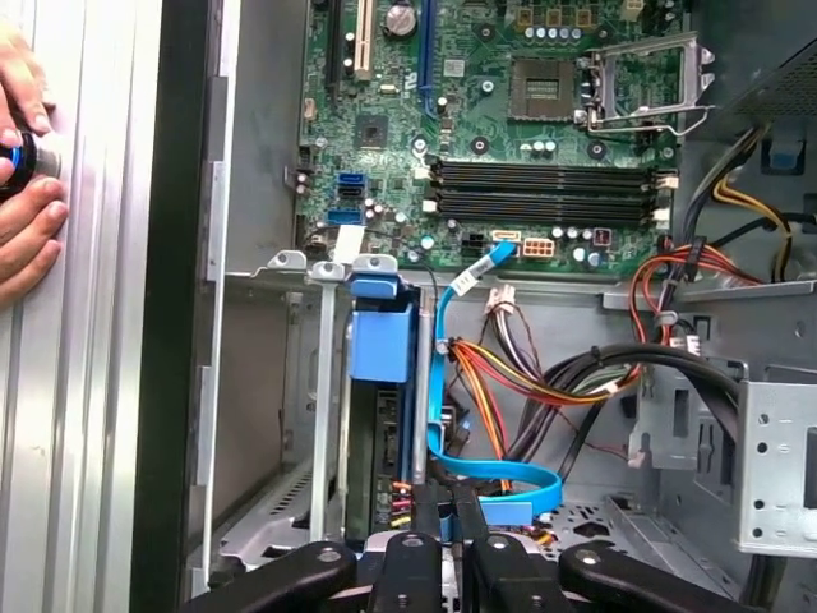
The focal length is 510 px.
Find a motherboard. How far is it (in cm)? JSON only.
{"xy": [449, 139], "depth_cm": 33.5}
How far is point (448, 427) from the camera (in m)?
0.324
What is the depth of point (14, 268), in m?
0.350
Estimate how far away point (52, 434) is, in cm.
37.3
